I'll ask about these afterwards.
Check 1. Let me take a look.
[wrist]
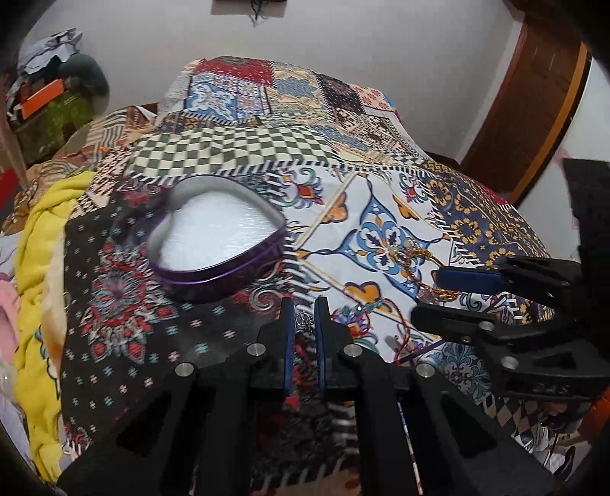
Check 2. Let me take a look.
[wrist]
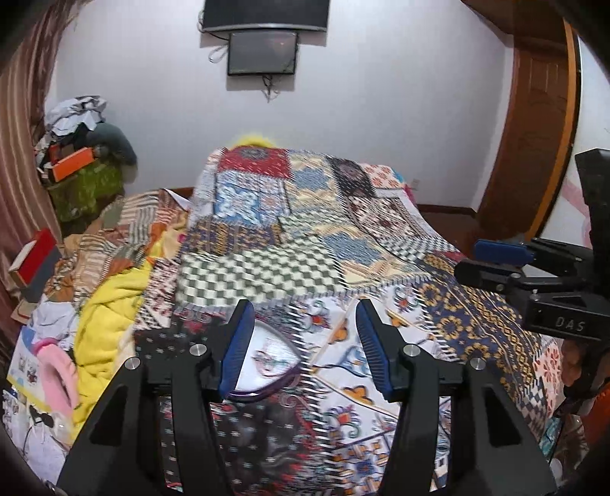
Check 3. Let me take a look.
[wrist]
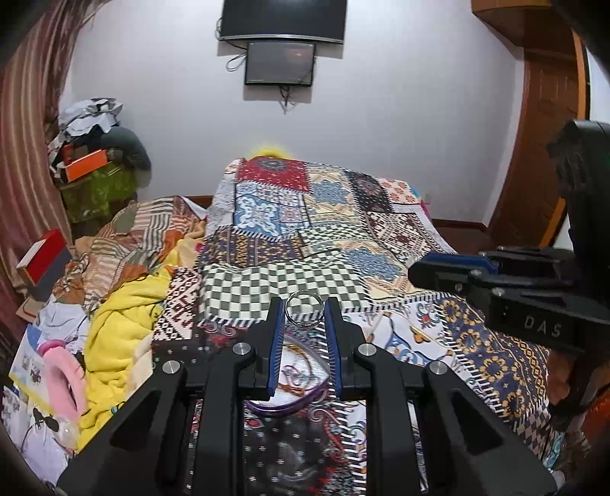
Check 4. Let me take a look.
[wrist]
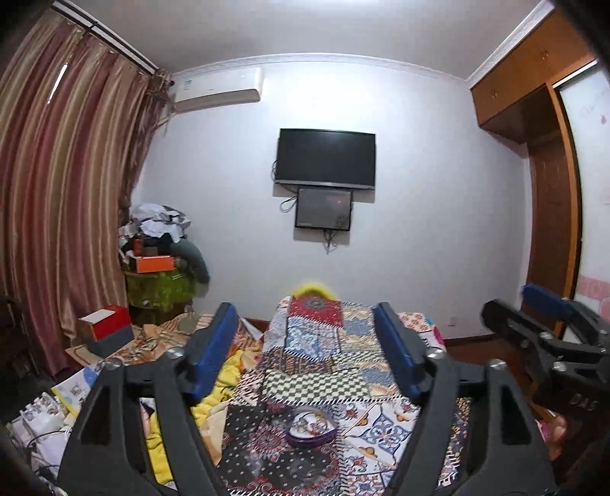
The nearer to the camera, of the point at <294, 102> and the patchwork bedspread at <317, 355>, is the patchwork bedspread at <317, 355>.
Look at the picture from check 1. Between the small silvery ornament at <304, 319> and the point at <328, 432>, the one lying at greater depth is the small silvery ornament at <304, 319>.
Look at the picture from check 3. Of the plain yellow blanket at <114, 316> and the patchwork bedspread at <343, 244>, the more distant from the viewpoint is the patchwork bedspread.
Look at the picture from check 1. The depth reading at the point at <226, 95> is 18.2 in.
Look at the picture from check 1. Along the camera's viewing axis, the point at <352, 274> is 7.2 in out.
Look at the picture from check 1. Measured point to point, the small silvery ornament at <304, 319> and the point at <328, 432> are 3.0 in apart.
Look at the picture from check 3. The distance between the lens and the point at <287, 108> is 49.2 in.
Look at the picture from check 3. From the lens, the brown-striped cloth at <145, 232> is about 30.4 in away.
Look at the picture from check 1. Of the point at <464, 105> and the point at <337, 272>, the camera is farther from the point at <464, 105>.
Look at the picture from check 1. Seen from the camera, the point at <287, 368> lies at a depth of 2.8 in.
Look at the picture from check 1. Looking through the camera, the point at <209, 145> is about 9.3 in away.
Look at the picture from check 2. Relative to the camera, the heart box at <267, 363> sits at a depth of 9.3 in.
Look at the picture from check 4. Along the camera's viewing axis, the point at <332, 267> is 68.2 in out.
